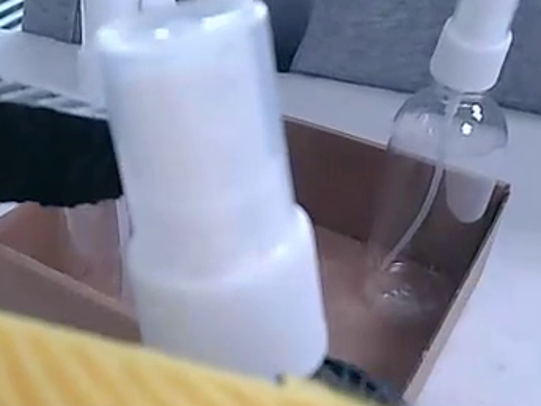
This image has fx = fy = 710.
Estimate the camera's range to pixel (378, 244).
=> It's about 12.0 inches away.
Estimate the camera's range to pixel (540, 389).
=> It's about 11.1 inches away.
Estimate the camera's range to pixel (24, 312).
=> It's about 9.7 inches away.
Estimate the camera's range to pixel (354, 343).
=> It's about 11.9 inches away.
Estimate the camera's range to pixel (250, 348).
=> It's about 4.3 inches away.
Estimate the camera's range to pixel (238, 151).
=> It's about 4.1 inches away.
